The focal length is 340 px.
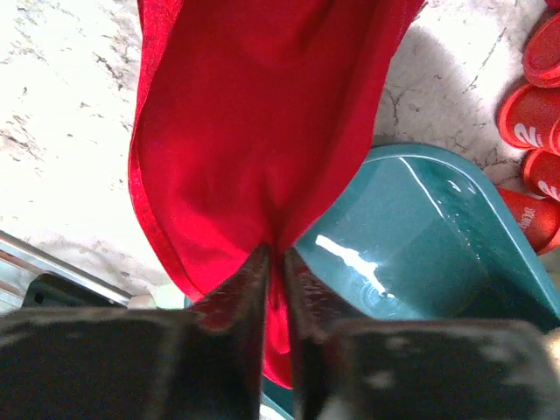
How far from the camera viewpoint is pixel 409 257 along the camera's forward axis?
0.229 meters

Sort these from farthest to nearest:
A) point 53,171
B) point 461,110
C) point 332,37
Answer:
point 53,171, point 461,110, point 332,37

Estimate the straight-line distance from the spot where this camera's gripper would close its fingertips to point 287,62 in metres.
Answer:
0.093

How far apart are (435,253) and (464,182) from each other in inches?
3.54

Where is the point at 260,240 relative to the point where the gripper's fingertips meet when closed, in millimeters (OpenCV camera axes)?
(-3, -4, 13)

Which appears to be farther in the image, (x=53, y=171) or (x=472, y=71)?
(x=53, y=171)

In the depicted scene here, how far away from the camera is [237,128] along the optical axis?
0.567 ft

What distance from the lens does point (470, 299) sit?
0.790 ft

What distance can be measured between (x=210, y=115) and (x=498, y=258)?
0.571ft

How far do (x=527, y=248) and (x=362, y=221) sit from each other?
0.295 ft

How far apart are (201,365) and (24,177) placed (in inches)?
9.56

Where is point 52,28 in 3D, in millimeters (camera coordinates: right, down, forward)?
(-121, -97, 180)

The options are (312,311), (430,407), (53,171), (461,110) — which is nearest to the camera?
(430,407)

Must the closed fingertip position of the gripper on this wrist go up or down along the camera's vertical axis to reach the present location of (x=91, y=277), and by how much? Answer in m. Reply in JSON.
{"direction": "down", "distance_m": 0.032}

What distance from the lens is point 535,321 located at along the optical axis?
190 millimetres

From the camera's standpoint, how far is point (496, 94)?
185 millimetres

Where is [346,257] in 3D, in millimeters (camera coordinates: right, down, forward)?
(45, 31, 233)

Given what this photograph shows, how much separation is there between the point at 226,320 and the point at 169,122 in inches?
5.06

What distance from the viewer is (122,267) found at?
0.247 m

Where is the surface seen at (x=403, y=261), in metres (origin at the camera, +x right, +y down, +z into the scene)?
(0.084, 0.034, 0.231)

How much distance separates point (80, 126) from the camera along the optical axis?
203 millimetres

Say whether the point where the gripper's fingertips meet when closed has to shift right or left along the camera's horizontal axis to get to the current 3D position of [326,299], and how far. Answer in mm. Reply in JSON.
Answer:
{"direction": "right", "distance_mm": 18}

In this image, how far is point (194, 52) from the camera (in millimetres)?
165

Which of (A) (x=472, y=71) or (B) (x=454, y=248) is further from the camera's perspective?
(B) (x=454, y=248)

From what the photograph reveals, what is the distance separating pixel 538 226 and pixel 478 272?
57 mm

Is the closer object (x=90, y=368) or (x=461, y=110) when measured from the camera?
(x=90, y=368)

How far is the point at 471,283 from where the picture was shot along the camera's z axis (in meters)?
0.234
